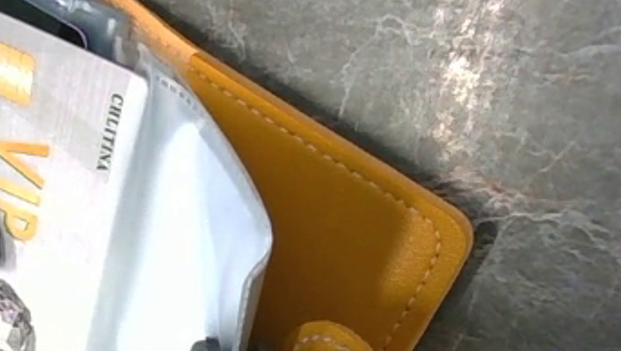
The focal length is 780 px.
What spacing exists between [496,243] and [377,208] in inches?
0.76

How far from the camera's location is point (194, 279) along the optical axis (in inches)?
5.80

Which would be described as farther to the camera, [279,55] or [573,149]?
[279,55]

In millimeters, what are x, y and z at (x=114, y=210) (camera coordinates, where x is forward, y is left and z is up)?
(153, 39, -7)

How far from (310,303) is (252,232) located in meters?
0.02

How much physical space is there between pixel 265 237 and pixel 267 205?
0.01 metres

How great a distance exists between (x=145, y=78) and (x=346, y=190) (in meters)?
0.04

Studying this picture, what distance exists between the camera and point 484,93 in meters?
0.12

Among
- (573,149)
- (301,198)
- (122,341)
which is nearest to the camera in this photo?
(573,149)

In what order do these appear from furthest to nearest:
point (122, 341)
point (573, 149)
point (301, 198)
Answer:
1. point (122, 341)
2. point (301, 198)
3. point (573, 149)

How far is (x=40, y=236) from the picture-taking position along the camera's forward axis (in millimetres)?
162

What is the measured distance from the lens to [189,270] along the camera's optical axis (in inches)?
5.83

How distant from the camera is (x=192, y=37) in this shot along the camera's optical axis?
0.15 meters

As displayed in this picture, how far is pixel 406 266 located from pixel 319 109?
0.03 m

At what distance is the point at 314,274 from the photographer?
137 mm

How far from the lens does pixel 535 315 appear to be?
0.12 metres

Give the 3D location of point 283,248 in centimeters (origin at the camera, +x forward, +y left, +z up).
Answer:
(14.0, 0.5, -1.3)

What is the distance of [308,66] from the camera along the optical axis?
5.28 inches

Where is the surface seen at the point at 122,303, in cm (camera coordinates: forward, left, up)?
(16.1, 4.0, -2.7)

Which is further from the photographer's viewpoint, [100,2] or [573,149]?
[100,2]

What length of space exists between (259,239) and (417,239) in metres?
0.03

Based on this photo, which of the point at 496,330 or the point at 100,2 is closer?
the point at 496,330

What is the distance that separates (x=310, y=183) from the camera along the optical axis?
13.4cm
